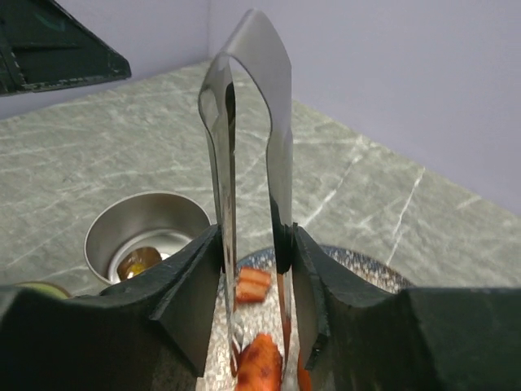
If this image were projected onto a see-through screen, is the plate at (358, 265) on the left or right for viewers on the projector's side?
right
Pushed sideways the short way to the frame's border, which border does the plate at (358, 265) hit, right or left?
right
